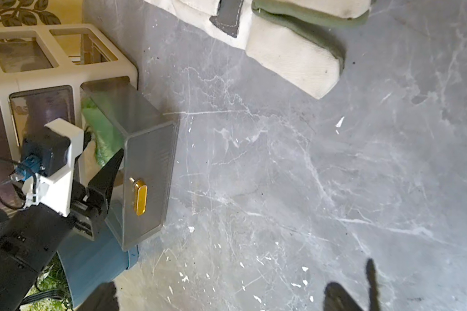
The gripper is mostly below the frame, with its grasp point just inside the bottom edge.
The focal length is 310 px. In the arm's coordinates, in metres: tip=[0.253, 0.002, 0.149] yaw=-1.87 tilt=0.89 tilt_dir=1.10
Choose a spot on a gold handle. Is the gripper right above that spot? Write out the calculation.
Gold handle: pixel (139, 197)
Going straight down, the gripper lands at: (405, 163)
Gap right in the image ~ -0.249 m
Gap up in the image ~ -0.120 m
Image right, in the arm's axes = (cos(yaw), sin(yaw)) = (cos(-1.87), sin(-1.87)) = (-0.295, -0.956)
Image up, in the arm's axes = (-sin(yaw), cos(yaw)) = (0.956, -0.295)
Move = gap right * image right + gap up * image up = -0.249 * (-0.295, -0.956) + (-0.120) * (0.956, -0.295) = (-0.041, 0.273) m
Target = tip + move = (0.253, 0.002) + (-0.041, 0.273) = (0.212, 0.275) m
Length of the move = sqrt((-0.041)**2 + 0.273**2) = 0.276 m
Lined up (within 0.02 m)? 0.276 >= 0.02, so no
